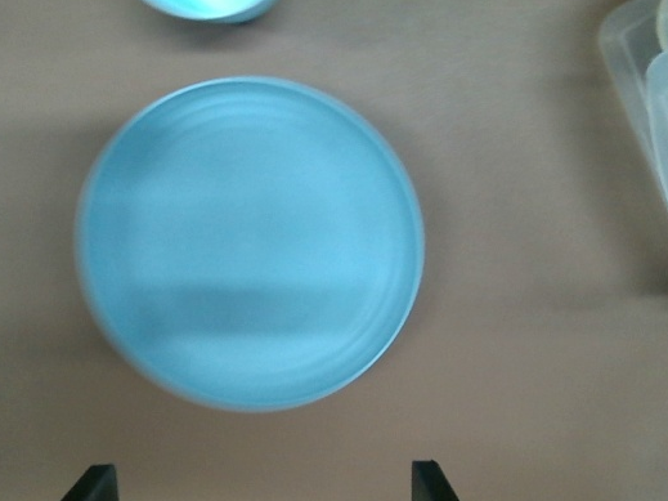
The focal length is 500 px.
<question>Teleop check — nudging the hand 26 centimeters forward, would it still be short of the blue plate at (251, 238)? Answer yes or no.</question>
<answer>no</answer>
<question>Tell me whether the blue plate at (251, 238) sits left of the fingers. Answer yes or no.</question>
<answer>yes</answer>
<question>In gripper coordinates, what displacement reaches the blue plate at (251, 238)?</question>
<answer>left 1.7 centimeters, up 7.2 centimeters, forward 15.6 centimeters</answer>
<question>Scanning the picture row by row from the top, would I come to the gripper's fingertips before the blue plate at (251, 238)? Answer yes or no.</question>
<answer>no</answer>
